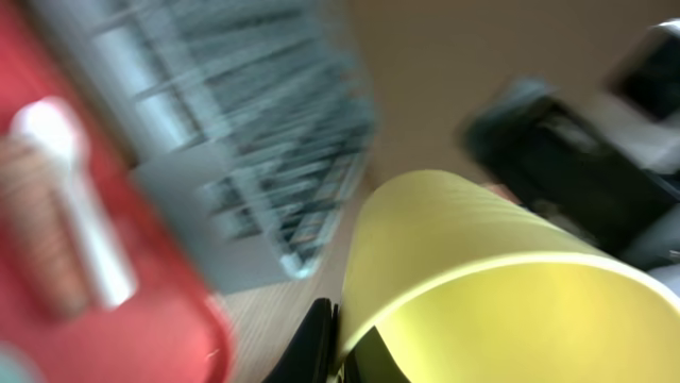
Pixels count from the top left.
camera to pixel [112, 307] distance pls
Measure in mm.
around 262 mm
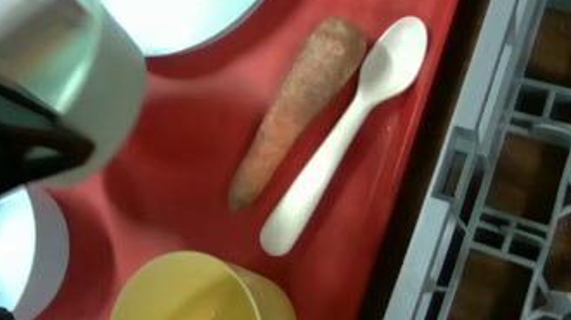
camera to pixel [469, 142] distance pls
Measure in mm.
around 226 mm
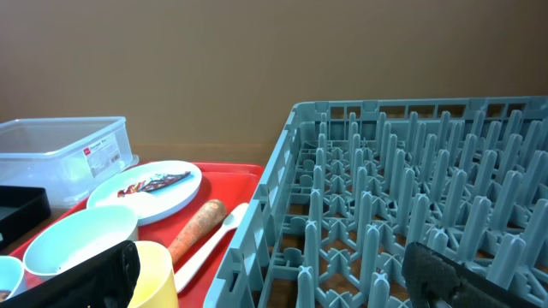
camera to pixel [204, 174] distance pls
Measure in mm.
around 537 mm
